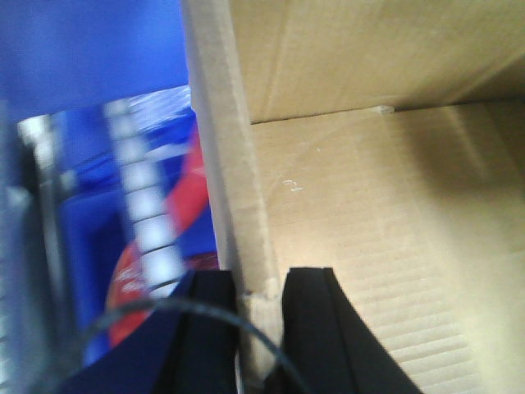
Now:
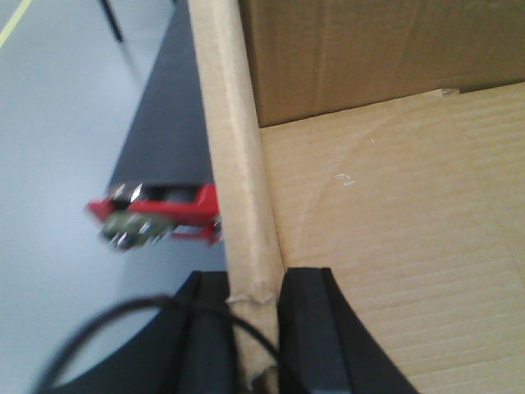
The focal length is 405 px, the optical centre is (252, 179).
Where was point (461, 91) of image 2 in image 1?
[396, 110]
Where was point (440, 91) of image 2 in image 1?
[379, 108]
